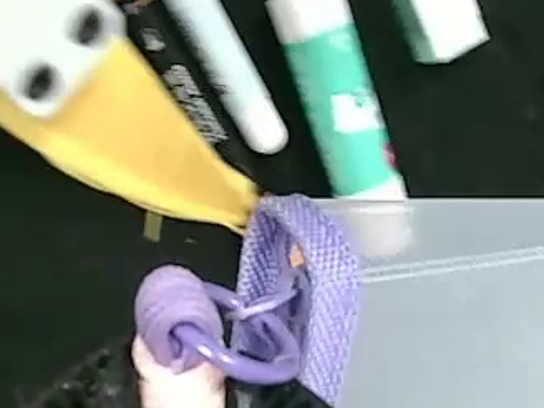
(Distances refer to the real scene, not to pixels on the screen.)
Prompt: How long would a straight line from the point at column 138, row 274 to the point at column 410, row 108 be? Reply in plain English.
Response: roughly 103mm

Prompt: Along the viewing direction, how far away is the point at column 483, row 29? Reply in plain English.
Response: It's about 251mm away.

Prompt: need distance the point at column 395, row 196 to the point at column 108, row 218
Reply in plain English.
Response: roughly 90mm

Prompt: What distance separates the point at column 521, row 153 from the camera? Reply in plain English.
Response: About 261mm.

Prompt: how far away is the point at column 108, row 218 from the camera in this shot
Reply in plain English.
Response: It's about 233mm away.

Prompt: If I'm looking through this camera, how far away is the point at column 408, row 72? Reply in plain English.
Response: 248mm or so.

